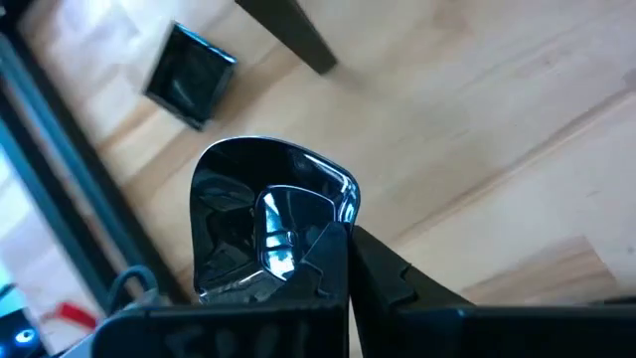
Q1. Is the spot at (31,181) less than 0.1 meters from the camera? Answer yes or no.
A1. No

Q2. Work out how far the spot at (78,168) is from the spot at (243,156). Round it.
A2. 0.24 meters

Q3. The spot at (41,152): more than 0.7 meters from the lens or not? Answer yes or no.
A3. No

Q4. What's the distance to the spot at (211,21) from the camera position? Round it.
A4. 0.25 meters

